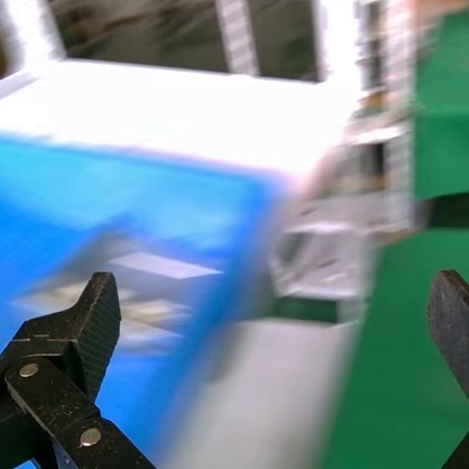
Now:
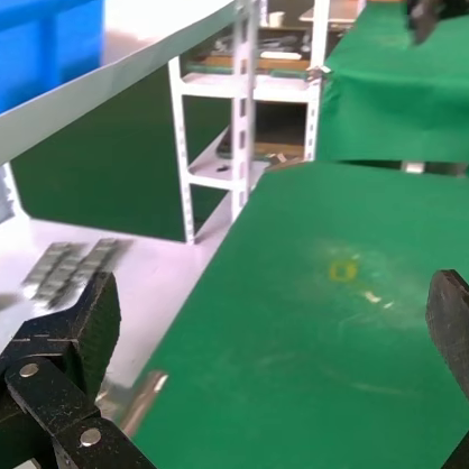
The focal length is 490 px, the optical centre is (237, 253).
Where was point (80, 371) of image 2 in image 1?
on the gripper
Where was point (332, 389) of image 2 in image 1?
out of view
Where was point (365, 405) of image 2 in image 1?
out of view
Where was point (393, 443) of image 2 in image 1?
out of view
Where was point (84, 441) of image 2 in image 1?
on the gripper
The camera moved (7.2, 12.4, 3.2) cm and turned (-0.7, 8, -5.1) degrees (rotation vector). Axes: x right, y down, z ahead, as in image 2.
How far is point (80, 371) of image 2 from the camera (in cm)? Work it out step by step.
Match in image 1: it moves with the camera, so can't triangulate
Estimated depth: about 12.2 cm
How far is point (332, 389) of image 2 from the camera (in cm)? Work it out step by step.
Match in image 1: out of view, so can't triangulate
Estimated depth: about 43.9 cm
